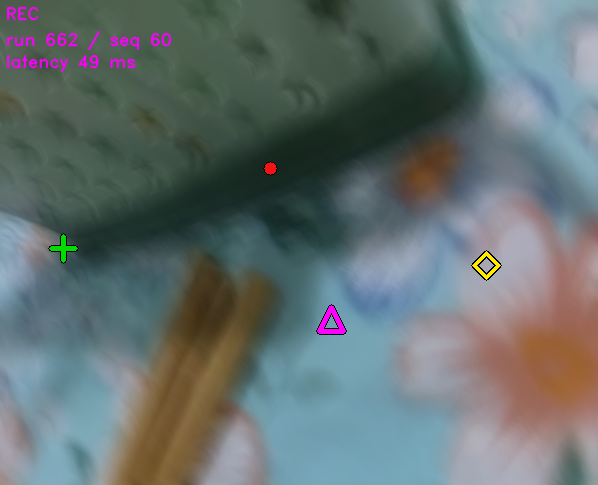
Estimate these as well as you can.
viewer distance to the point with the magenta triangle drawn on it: 12.6 centimetres.
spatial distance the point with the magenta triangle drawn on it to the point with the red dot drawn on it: 4.9 centimetres.
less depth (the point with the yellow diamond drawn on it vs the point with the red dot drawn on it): The point with the yellow diamond drawn on it.
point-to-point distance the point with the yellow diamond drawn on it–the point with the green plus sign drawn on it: 18.8 centimetres.
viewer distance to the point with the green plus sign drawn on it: 23.1 centimetres.
